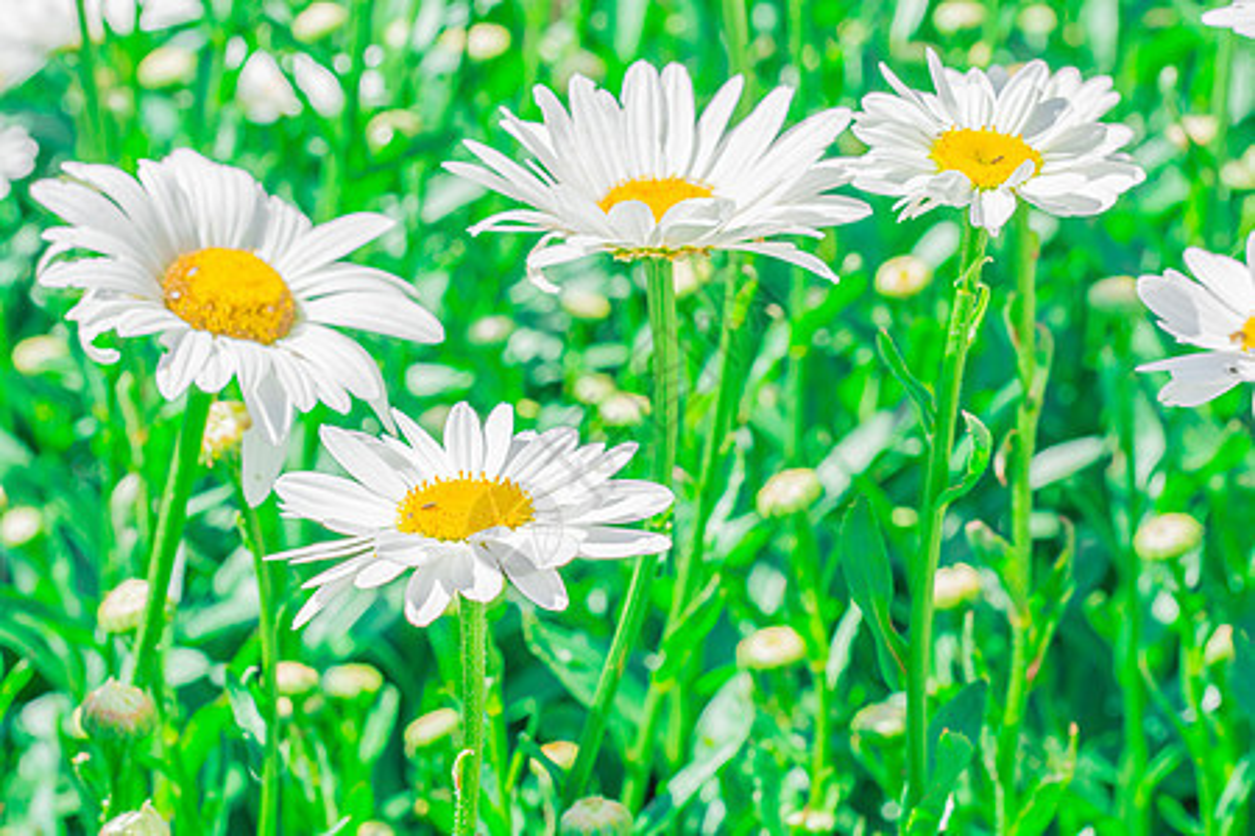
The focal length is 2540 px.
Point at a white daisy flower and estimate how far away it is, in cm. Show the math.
Location: (665, 174)
Edge pixels: (453, 168), (849, 179)
Apparent size = √((849 − 453)² + (179 − 168)²) = 396 px
True size ≈ 7.0 cm
Distance = focal length × true size / apparent size = 2540 × 7.0 / 396 = 44.9 cm
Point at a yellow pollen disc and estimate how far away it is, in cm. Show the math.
Location: (464, 508)
Edge pixels: (397, 514), (531, 502)
Apparent size = √((531 − 397)² + (514 − 502)²) = 135 px
True size ≈ 2.2 cm
Distance = focal length × true size / apparent size = 2540 × 2.2 / 135 = 41.4 cm
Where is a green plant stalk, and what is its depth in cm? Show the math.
Location: (935, 516)
Edge pixels: (902, 817), (969, 221)
Apparent size = √((969 − 902)² + (817 − 221)²) = 600 px
True size ≈ 9.9 cm
Distance = focal length × true size / apparent size = 2540 × 9.9 / 600 = 41.9 cm
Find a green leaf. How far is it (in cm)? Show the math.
Location: (874, 586)
Edge pixels: (854, 502), (896, 686)
Apparent size = √((896 − 854)² + (686 − 502)²) = 189 px
True size ≈ 3.2 cm
Distance = focal length × true size / apparent size = 2540 × 3.2 / 189 = 43.0 cm
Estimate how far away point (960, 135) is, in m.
0.434
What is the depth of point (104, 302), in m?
0.404
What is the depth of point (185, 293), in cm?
42.9
